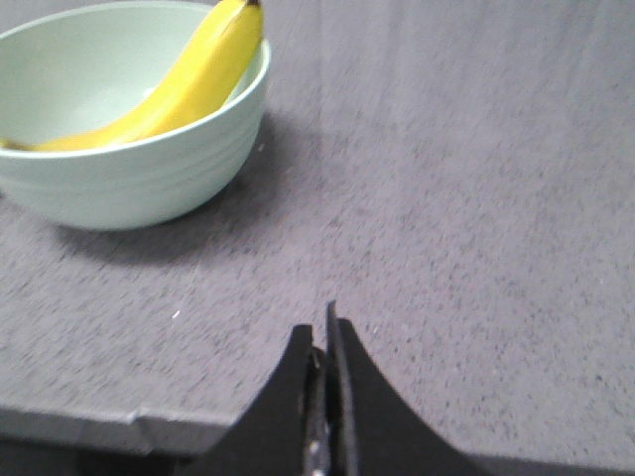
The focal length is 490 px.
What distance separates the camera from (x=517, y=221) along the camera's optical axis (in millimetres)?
337

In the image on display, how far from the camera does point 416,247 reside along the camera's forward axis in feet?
1.049

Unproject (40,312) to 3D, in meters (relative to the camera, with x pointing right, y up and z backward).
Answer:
(-0.159, -0.050, -0.285)

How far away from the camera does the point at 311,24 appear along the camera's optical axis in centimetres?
59.2

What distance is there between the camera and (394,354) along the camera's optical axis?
26.2 centimetres

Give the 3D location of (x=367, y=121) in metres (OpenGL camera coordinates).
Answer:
(0.047, 0.093, -0.433)

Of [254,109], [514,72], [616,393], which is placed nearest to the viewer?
[616,393]

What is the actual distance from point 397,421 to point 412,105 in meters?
0.412

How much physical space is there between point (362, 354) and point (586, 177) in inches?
13.56

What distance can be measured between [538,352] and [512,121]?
0.238 m

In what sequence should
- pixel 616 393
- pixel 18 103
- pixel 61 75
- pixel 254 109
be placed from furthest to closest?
pixel 61 75, pixel 18 103, pixel 254 109, pixel 616 393

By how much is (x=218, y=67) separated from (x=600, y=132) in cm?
31.9

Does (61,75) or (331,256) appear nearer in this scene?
(331,256)

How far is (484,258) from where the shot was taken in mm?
312

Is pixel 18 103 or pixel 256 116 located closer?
pixel 256 116

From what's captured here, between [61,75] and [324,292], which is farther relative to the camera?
[61,75]

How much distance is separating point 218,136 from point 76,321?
0.437 feet

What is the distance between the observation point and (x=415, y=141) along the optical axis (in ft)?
1.346

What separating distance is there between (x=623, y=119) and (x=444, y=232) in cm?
23.0

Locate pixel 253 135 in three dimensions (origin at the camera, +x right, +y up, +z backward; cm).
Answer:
(-4.0, 5.9, -31.9)

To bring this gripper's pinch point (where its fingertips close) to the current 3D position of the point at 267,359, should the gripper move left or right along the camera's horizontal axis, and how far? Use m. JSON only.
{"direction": "left", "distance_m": 0.028}

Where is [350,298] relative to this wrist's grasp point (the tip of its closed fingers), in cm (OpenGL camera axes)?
(1.9, -1.1, -17.3)

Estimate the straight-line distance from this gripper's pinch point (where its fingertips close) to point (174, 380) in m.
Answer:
0.163

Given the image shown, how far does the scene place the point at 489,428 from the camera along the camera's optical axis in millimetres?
232

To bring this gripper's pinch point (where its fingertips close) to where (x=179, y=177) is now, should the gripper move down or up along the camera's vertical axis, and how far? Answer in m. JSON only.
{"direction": "up", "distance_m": 0.059}

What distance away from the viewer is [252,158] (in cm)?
39.4

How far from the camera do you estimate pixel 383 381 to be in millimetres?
86
